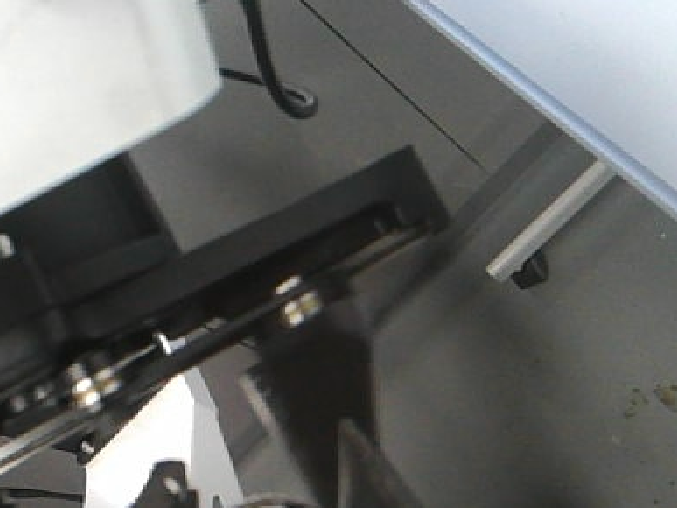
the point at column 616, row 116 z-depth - 49.6 cm
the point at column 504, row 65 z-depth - 58.7 cm
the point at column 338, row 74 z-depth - 110.1 cm
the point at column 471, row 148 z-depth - 124.1 cm
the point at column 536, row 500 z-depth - 107.7 cm
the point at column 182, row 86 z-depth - 9.9 cm
